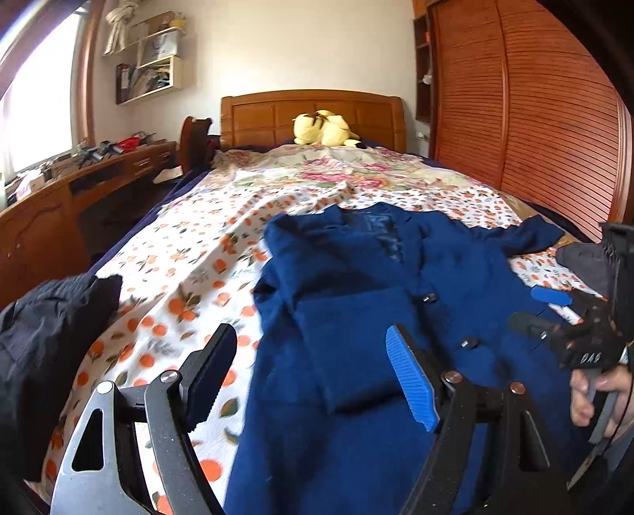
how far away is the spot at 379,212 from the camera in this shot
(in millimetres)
I'd estimate 606 mm.
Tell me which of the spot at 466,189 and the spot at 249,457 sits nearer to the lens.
The spot at 249,457 sits closer.
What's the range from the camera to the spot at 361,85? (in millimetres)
1571 mm from the camera.
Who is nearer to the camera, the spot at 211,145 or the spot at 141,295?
The spot at 141,295 is nearer.
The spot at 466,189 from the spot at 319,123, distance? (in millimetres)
1091 mm or so.
